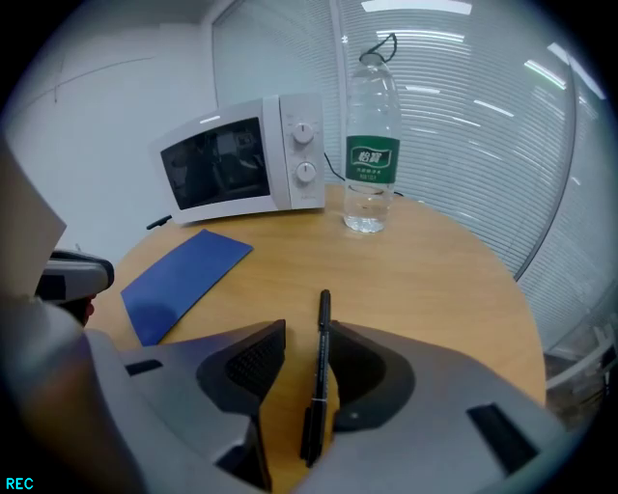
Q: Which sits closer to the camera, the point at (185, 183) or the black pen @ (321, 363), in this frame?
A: the black pen @ (321, 363)
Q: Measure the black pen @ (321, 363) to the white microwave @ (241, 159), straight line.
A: about 363 millimetres
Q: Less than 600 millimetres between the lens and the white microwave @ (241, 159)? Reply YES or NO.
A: YES
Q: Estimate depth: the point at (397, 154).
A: about 186 millimetres
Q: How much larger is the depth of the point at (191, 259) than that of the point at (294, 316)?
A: about 79 millimetres
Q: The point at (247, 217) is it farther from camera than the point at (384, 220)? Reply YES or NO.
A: YES
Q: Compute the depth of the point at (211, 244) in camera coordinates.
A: about 255 millimetres
